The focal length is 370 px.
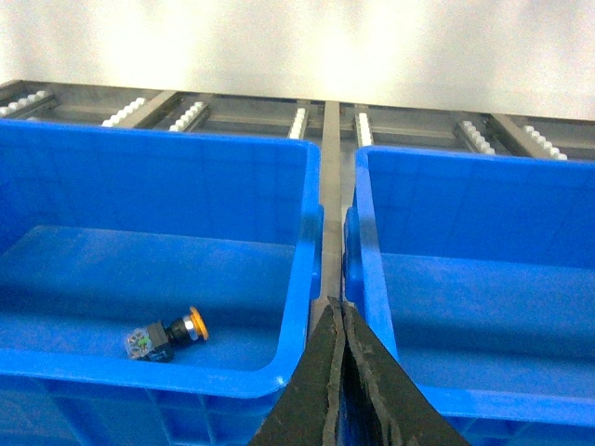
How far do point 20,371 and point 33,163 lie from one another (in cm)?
39.2

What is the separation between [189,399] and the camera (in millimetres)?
207

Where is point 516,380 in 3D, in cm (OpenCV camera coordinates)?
(23.1, 16.2, 39.7)

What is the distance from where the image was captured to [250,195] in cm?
49.6

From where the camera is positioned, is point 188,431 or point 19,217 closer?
point 188,431

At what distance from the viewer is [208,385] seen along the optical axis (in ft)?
0.64

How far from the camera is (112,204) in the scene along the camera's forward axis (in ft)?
1.71

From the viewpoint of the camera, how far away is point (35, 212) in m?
0.54

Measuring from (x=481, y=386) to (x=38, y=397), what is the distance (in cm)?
39.2

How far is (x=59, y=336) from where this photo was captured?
0.42m

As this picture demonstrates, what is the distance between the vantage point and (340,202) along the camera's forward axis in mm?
608

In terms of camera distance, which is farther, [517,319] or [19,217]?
[19,217]

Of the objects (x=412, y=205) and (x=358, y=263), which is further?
(x=412, y=205)

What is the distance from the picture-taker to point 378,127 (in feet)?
3.46

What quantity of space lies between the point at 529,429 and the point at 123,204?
516mm

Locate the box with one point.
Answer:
(140, 357)

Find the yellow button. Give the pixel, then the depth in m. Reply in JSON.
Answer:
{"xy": [168, 337], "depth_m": 0.386}

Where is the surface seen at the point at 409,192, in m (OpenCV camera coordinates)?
(0.136, -0.049, 0.474)

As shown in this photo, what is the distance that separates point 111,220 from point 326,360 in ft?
1.80
